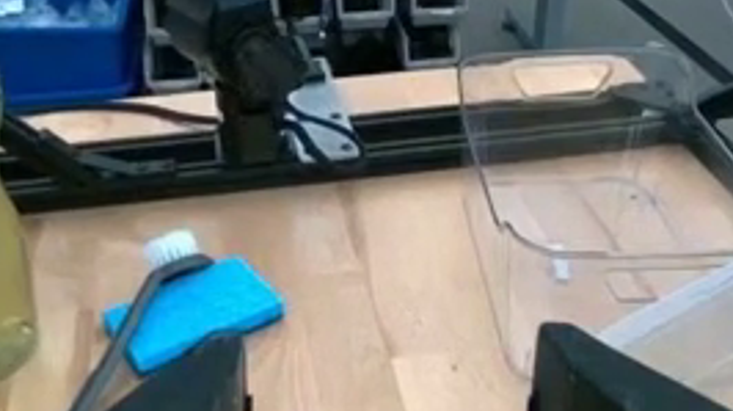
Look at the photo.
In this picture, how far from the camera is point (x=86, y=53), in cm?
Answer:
About 214.6 centimeters
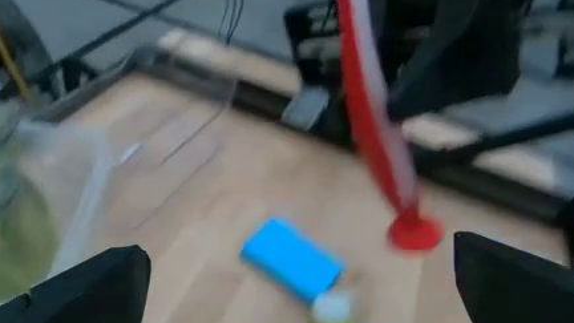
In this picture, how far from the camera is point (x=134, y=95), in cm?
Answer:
About 68.8 centimeters
